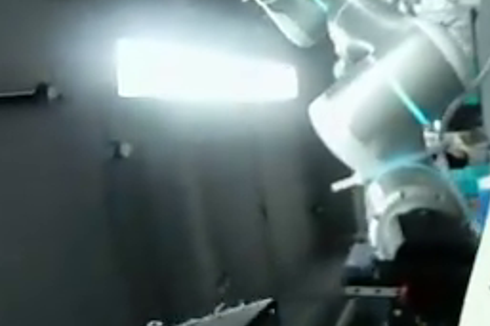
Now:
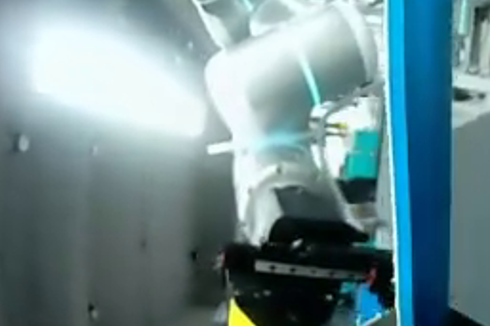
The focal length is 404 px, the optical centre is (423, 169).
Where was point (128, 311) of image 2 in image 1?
[256, 278]
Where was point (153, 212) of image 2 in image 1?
[265, 180]
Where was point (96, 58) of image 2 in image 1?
[177, 53]
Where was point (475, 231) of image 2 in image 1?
out of view
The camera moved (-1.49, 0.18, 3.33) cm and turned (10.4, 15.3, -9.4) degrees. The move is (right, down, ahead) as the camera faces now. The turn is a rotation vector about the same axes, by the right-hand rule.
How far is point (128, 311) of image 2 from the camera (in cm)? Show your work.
In image 1: (256, 278)
Lens distortion: too large to triangulate
Estimated depth ~ 297.9 cm
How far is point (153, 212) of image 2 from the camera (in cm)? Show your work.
In image 1: (265, 180)
Lens distortion: too large to triangulate
Estimated depth ~ 346.2 cm
